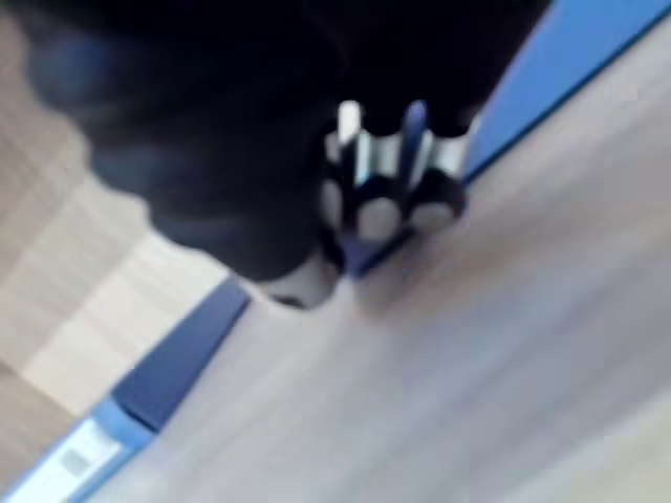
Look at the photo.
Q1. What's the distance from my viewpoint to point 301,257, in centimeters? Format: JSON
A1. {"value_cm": 7.5}

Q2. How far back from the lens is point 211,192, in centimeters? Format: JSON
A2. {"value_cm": 5.0}

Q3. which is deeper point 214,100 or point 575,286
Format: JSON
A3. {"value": "point 575,286"}

